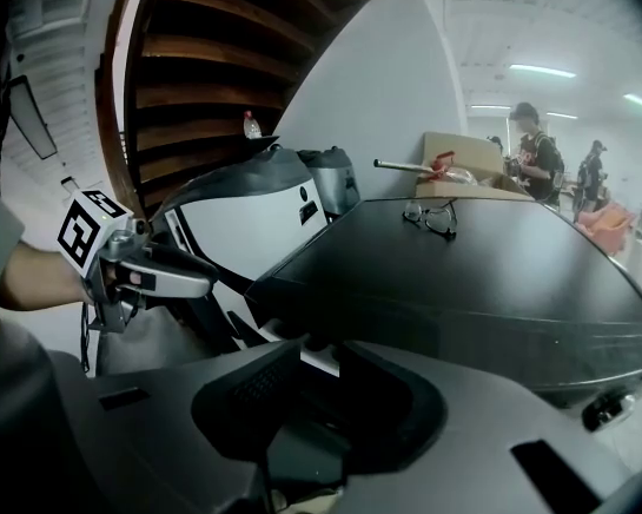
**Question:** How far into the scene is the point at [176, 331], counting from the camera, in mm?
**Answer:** 1416mm

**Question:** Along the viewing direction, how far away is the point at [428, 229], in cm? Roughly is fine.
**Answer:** 31cm

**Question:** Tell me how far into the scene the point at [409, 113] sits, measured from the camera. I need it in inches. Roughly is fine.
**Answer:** 40in

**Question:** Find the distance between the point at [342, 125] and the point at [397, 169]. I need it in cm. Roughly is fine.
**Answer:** 87cm

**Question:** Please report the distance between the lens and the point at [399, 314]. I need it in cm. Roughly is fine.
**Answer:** 17cm

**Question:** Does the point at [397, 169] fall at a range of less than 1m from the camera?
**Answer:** yes

